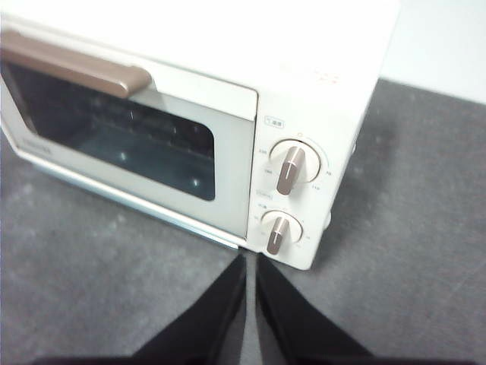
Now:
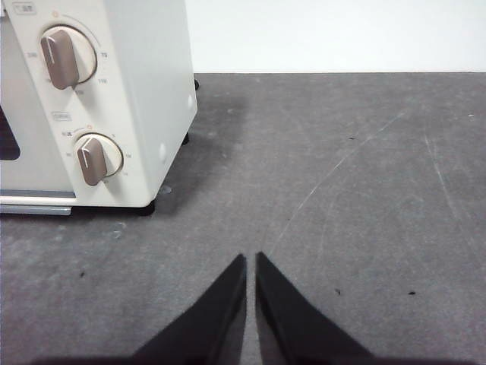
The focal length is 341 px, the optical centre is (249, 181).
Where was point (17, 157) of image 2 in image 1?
[211, 200]
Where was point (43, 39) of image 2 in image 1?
[287, 162]
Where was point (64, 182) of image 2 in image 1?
[241, 229]
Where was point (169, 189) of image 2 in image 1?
hidden
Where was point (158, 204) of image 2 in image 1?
hidden
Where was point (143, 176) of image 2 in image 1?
[312, 252]
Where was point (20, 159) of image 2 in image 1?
[213, 202]
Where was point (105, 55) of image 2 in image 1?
[329, 173]
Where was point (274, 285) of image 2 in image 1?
on the gripper
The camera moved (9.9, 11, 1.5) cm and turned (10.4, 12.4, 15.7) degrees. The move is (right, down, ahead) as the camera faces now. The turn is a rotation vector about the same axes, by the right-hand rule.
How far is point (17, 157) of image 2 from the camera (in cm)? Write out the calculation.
Same point in image 1: (211, 200)
Lens distortion: small
With the camera's turn undone = (211, 200) rotated by (-10.4, -12.4, -15.7) degrees = (148, 286)
Disparity in x = 148 - 17 = 131 px
Pixels from centre = 148 - 249 = -101 px
Depth = (focal length · move right - pixels from centre · move ahead) / disparity = (341 · 9.9 - (-101) · 1.5) / 131 = (3375.9 - (-151.5)) / 131 = 3527.4 / 131 = 26.9 cm
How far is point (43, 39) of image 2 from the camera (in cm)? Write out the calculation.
Same point in image 1: (287, 162)
Lens distortion: small
With the camera's turn undone = (287, 162) rotated by (-10.4, -12.4, -15.7) degrees = (216, 224)
Disparity in y = 224 - 39 = 185 px
Pixels from centre = 224 - 181 = 43 px
Depth = (focal length · move down - pixels from centre · move ahead) / disparity = (341 · 11 - 43 · 1.5) / 185 = (3751 - 64.5) / 185 = 3686.5 / 185 = 19.9 cm
